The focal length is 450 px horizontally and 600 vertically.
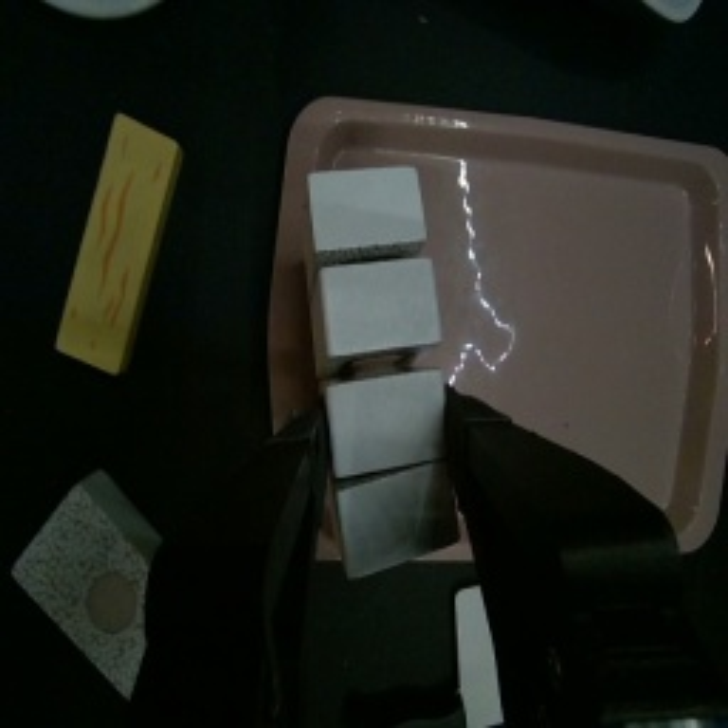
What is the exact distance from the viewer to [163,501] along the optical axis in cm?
19.2

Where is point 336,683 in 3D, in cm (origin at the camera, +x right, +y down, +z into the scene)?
(-1.2, 10.9, 20.3)

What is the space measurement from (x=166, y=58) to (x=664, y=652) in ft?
0.748

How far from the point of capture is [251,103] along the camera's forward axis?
20.0cm

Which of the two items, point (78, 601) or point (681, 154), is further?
point (681, 154)

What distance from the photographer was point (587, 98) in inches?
8.94

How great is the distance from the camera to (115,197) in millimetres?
182

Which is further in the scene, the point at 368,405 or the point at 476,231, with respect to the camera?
the point at 476,231

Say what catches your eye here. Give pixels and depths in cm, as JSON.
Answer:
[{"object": "white sushi roll", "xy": [385, 422], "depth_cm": 12.9}]

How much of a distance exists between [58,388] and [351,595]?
0.144 m

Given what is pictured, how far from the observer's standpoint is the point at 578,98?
226 mm

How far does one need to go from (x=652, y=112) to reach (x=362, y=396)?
0.701ft

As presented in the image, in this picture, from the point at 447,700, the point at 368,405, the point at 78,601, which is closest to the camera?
the point at 368,405

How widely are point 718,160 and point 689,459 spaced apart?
0.381 ft

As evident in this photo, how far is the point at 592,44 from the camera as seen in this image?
22.8 cm

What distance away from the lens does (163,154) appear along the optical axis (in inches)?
7.28

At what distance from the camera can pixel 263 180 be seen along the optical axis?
7.88 inches

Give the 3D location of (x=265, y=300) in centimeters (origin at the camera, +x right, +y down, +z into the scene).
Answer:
(-4.3, -2.2, 19.9)
